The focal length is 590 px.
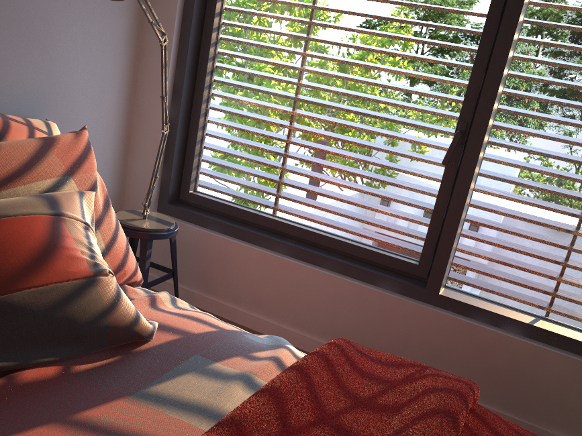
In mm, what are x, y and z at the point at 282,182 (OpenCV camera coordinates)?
(-41, -179, 2988)

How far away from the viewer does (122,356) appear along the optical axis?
5.03 feet

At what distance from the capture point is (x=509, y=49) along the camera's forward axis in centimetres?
235

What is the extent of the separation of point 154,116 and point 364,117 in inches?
42.3

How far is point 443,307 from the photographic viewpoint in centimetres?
261

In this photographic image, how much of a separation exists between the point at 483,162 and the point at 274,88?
1.05 metres

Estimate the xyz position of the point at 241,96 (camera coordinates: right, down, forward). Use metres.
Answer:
(-0.25, -0.61, 3.01)

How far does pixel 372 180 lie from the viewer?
2.79 m

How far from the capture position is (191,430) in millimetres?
1249

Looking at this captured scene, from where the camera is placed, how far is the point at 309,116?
113 inches

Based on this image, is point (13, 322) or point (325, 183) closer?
point (13, 322)

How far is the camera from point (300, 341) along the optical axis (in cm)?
287

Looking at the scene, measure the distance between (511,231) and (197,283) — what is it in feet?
5.10

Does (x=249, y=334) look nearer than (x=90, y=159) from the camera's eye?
Yes

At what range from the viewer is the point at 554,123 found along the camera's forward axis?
8.00 ft

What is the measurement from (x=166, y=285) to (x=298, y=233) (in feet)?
2.61

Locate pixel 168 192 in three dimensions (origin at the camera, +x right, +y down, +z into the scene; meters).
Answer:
(-0.65, -0.13, 3.14)

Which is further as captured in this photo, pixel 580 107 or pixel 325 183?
pixel 325 183

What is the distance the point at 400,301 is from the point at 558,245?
692 millimetres

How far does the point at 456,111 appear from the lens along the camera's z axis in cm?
259

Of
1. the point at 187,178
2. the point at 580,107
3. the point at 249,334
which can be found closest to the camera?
the point at 249,334

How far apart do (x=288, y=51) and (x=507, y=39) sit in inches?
39.2

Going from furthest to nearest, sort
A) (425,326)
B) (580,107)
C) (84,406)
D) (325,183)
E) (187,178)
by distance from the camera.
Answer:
1. (187,178)
2. (325,183)
3. (425,326)
4. (580,107)
5. (84,406)
